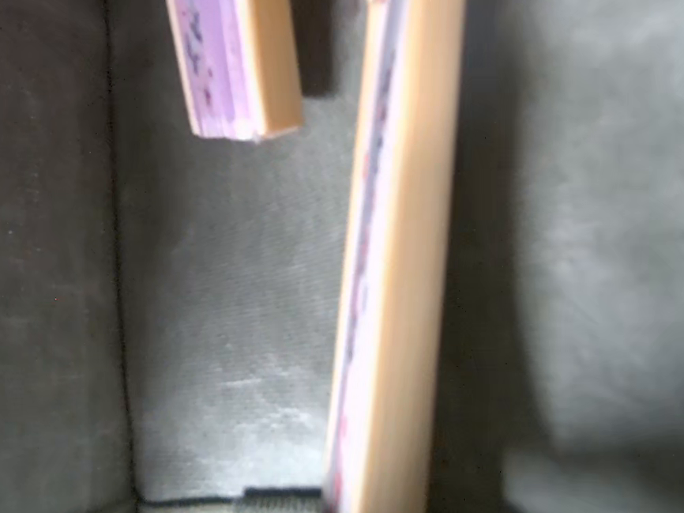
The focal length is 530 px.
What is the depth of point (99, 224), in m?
0.149
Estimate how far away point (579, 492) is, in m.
0.071
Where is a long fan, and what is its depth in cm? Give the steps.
Position in the image: (396, 283)
Endpoints: (344, 259), (444, 267)
Size in the image = sqrt((444 - 344)**2 + (267 - 259)**2) = 100 px
Physical size ~ 1.4 cm
Distance = focal length * physical size / size in the image = 530 * 1.4 / 100 = 7.4 cm
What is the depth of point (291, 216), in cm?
11.1
